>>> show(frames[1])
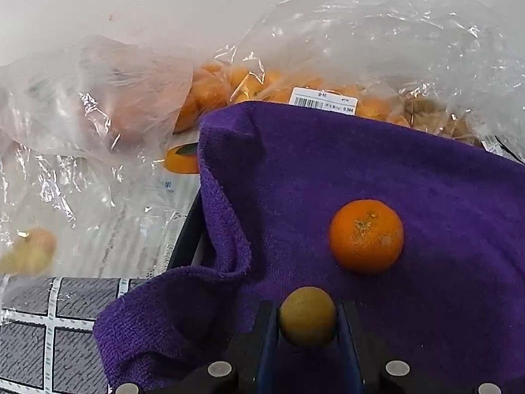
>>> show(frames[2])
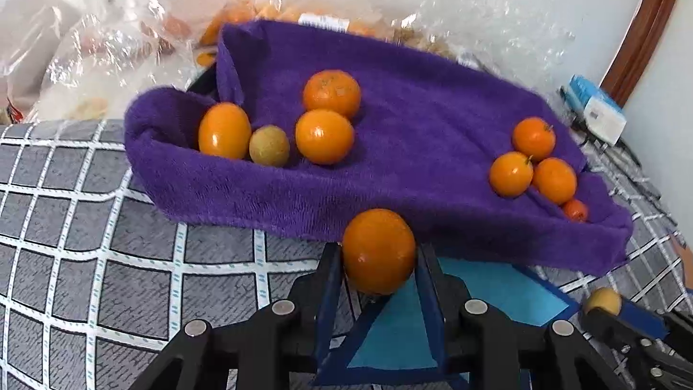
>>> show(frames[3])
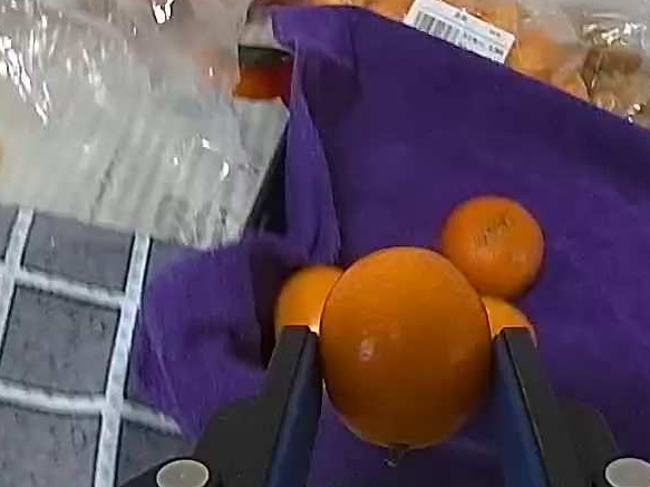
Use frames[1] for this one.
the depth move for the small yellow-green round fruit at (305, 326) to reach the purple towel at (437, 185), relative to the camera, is farther
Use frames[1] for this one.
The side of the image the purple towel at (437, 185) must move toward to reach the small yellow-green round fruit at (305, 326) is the left.
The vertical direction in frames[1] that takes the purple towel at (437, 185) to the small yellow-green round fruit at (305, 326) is down.
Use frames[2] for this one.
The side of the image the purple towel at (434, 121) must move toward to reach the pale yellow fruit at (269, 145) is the left.
